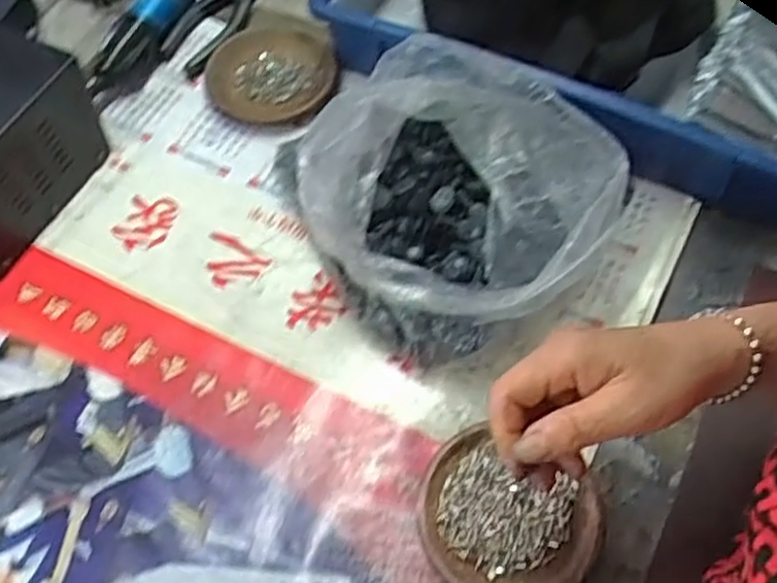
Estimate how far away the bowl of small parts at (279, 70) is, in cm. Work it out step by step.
Opposite edges: (204, 74), (338, 74)
Real span: about 12.1 cm
Apparent span = 338 - 204 = 134 px
Focal length: about 790 px
Depth = focal length * real span / apparent span = 790 * 12.1 / 134 = 71.3 cm
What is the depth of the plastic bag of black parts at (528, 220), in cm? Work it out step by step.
Opposite edges: (362, 325), (598, 123)
Real span: about 22.5 cm
Apparent span = sqrt((598 - 362)^2 + (325 - 123)^2) = 311 px
Depth = focal length * real span / apparent span = 790 * 22.5 / 311 = 57.2 cm
